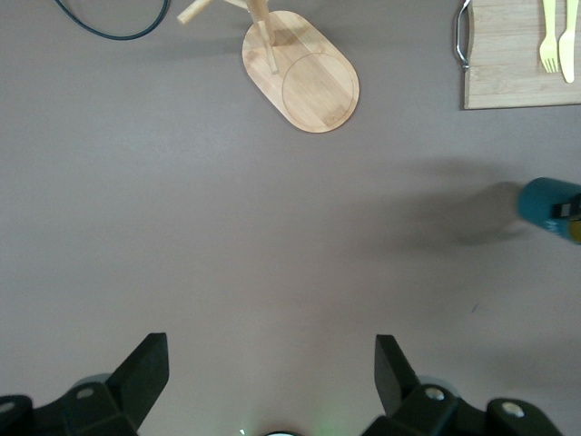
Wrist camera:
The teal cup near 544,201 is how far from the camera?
54.0 centimetres
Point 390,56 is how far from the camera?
58.4 centimetres
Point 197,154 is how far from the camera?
62.0 centimetres
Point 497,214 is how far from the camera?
62.4 centimetres
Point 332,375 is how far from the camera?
68.5 centimetres
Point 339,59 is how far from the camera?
57.7 centimetres
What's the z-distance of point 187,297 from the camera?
66.5 centimetres
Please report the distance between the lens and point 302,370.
68.5 centimetres
